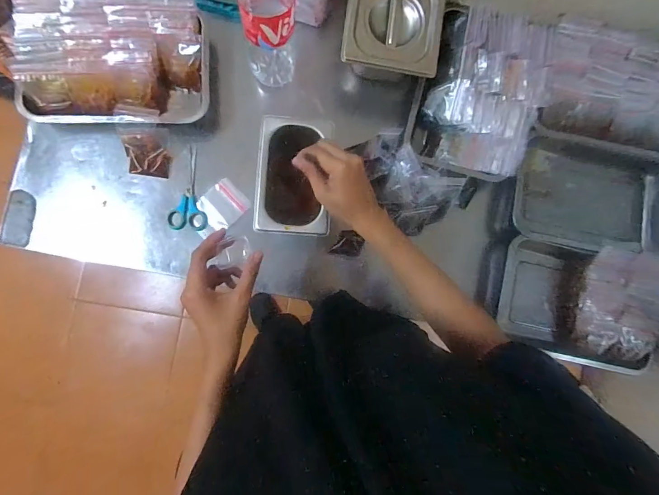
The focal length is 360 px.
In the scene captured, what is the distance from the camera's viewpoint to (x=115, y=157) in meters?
0.64

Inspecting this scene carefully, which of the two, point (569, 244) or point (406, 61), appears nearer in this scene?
point (406, 61)

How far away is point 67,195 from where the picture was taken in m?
0.63

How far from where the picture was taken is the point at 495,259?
70.7 centimetres

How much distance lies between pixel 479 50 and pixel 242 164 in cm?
48.6

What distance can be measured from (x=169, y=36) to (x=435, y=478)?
76.3 centimetres

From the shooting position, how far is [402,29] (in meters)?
0.61

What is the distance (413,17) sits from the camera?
0.61 meters

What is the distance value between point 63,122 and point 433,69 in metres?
0.64

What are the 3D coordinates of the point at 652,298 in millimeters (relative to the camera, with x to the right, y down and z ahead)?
(588, 93, 647)

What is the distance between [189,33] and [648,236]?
0.93 metres

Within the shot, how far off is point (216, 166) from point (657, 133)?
2.794 ft

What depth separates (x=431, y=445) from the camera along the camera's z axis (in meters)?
0.43

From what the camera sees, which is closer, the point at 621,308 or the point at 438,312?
the point at 438,312

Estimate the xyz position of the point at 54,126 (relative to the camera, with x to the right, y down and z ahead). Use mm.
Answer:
(-477, -209, 616)

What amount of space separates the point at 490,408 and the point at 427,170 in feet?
1.38

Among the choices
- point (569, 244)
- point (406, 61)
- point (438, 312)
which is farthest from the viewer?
point (569, 244)

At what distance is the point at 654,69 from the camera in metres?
0.69

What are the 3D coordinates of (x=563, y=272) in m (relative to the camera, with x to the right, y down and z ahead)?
(0.441, 0.047, 0.671)

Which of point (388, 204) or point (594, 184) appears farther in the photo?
point (594, 184)

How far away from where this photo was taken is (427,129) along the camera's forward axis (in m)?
0.69

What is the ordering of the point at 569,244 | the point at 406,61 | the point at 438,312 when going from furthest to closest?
the point at 569,244, the point at 406,61, the point at 438,312

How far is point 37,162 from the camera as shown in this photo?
0.62 m
